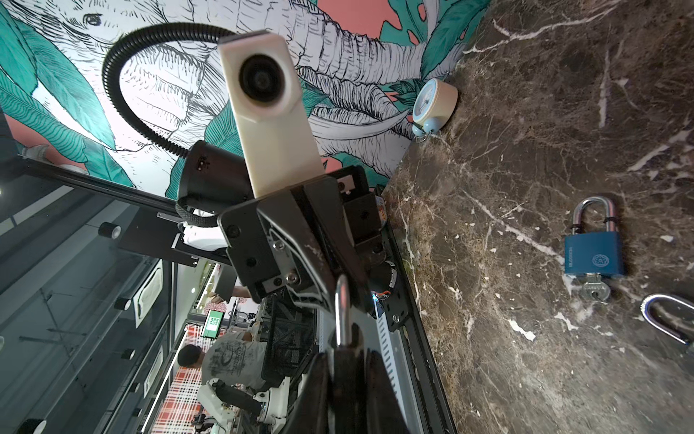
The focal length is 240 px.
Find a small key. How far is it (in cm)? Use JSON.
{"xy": [596, 291], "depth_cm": 20.8}
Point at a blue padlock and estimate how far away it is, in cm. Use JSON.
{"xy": [594, 249], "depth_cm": 21.2}
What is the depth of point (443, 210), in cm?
43.3
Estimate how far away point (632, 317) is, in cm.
19.0
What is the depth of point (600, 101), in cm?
25.0
